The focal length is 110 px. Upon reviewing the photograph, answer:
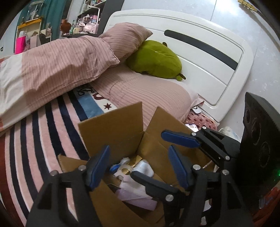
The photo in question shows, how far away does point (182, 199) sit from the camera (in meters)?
0.068

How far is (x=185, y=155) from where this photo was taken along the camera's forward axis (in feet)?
0.601

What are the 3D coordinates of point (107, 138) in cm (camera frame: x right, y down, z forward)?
(-5.4, 3.5, 17.5)

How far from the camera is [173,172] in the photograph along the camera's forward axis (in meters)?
0.223

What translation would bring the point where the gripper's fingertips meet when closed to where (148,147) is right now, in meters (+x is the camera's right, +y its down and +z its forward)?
(0.021, 0.036, 0.120)

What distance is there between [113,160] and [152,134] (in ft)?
0.347

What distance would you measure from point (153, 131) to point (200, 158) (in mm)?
111

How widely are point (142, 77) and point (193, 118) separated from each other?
0.346 m

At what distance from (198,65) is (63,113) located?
28.86 inches

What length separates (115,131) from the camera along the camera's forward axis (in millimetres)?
182

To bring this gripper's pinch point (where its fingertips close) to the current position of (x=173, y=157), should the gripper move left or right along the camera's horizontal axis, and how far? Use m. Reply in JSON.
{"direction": "right", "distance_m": 0.034}

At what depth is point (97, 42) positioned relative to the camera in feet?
1.149

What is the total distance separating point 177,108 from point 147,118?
0.424 ft

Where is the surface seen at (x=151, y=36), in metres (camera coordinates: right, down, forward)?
(0.088, -0.626, 0.644)

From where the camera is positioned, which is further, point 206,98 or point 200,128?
point 206,98

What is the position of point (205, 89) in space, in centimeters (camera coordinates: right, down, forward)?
(39.0, -17.0, 53.2)

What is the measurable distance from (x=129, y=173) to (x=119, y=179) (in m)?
0.031

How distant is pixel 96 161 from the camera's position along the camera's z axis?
0.088m

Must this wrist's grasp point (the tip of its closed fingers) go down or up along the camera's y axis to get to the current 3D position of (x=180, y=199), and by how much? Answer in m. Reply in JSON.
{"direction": "down", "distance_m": 0.037}

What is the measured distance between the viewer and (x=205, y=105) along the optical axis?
1.817 feet

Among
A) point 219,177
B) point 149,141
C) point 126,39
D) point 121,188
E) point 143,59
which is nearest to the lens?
point 219,177

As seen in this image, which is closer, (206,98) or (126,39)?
(126,39)

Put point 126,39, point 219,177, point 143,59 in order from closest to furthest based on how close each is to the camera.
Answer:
point 219,177
point 126,39
point 143,59

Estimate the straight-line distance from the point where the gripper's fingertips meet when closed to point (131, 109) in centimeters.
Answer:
8.4

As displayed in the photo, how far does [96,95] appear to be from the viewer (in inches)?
18.41

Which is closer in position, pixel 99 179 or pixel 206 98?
pixel 99 179

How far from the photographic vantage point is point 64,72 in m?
0.310
